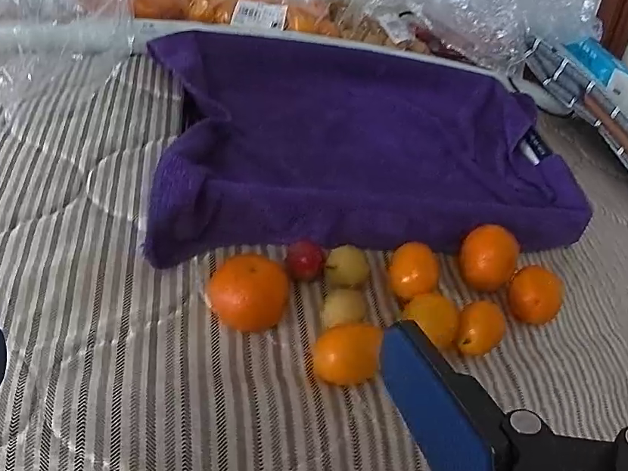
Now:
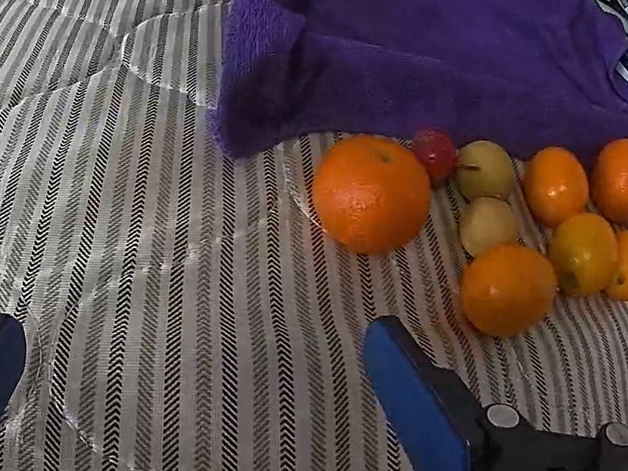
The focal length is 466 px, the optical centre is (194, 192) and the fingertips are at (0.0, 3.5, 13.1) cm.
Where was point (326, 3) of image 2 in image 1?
[248, 134]
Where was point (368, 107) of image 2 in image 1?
[265, 225]
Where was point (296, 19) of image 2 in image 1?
[200, 172]
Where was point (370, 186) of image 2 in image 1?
[240, 291]
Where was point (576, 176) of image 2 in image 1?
[428, 265]
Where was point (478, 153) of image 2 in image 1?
[339, 256]
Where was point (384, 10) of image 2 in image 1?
[302, 132]
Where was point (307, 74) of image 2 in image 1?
[211, 210]
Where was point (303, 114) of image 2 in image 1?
[213, 234]
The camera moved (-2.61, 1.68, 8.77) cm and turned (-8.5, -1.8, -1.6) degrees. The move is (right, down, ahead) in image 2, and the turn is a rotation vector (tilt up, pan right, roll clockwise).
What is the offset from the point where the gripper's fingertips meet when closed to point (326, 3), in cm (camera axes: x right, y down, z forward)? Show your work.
Match in image 1: (248, 134)
Lens distortion: too large to triangulate
Depth by eye ~ 24.7 cm
Right of the camera ~ 7.6 cm
Down from the camera ~ -11.0 cm
Offset = (right, down, depth) - fingertips = (7.6, -11.0, 24.7) - (0.0, 3.5, 13.1) = (7.6, -14.5, 11.6) cm
If I closed now, would that point be between the fingertips? no
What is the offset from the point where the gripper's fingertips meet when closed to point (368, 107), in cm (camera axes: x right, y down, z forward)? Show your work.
Match in image 1: (265, 225)
Lens distortion: too large to triangulate
Depth by eye ~ 18.0 cm
Right of the camera ~ 7.2 cm
Down from the camera ~ -3.5 cm
Offset = (right, down, depth) - fingertips = (7.2, -3.5, 18.0) - (0.0, 3.5, 13.1) = (7.2, -7.0, 4.9) cm
If I closed now, would that point be between the fingertips? no
